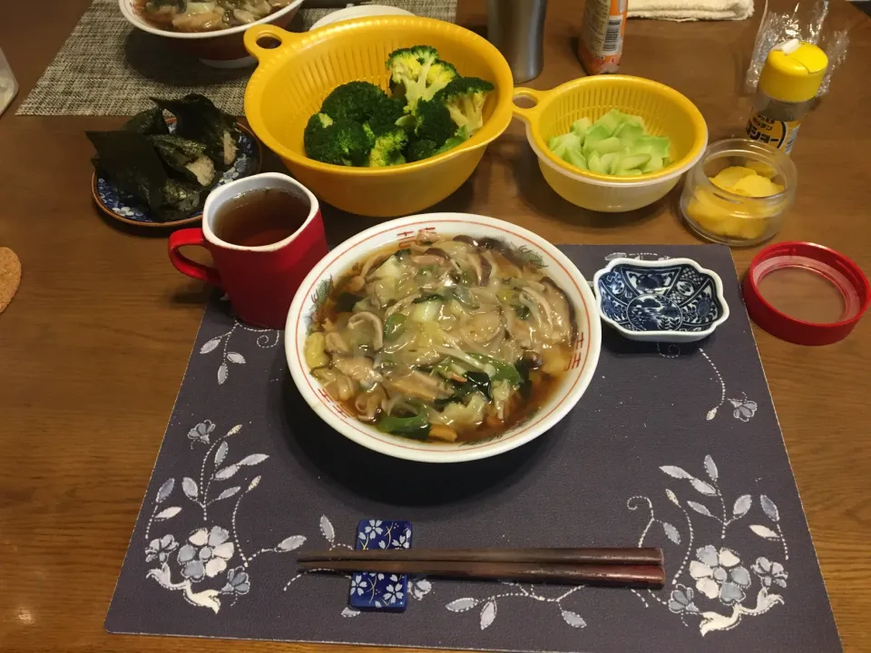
the wooden chopstick near <509, 570> or the yellow colander near <365, 60> farther away: The yellow colander
point <326, 520> distance from lens: 21 inches
nearer of the bowl of noodle soup near <443, 338> and the blue patterned plate near <141, 211>: The bowl of noodle soup
the steamed broccoli near <397, 114>/point <457, 302> farther from lens: The steamed broccoli near <397, 114>
distance from camera to point <113, 218>: 28 inches
point <425, 32> observed depth: 28 inches
